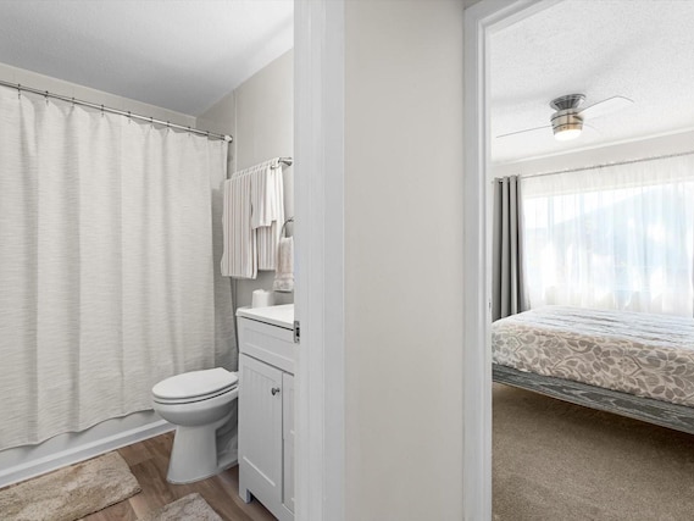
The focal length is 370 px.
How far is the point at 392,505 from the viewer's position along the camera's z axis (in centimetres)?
107

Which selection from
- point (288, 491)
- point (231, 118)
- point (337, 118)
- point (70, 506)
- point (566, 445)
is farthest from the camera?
point (231, 118)

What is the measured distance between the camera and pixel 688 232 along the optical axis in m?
3.44

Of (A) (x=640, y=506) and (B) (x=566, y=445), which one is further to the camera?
(B) (x=566, y=445)

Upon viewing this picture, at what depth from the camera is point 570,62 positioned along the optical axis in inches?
89.3

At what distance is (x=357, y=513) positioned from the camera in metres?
1.00

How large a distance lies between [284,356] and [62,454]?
169 centimetres

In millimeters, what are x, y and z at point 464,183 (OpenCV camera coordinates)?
(425, -278, 1321)

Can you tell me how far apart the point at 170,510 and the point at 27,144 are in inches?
79.7

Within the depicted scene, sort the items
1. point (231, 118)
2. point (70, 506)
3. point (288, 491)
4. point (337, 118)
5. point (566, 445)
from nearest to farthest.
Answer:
point (337, 118)
point (288, 491)
point (70, 506)
point (566, 445)
point (231, 118)

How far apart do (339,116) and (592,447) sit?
2.46m

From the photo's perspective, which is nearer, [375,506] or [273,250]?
[375,506]

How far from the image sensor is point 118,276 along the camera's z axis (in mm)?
2371

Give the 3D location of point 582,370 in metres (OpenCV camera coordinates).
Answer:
(1.48, 0.69, 2.27)

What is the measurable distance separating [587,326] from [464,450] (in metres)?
1.85

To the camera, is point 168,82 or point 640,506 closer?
point 640,506

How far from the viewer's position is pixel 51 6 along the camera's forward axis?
181 cm

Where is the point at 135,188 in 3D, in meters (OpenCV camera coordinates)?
(-1.36, -0.47, 2.44)

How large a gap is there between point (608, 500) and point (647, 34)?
7.86 ft

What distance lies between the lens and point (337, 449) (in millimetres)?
948

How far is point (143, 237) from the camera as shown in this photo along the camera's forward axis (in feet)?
8.06

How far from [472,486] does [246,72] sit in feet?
8.41

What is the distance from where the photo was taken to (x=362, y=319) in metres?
1.00
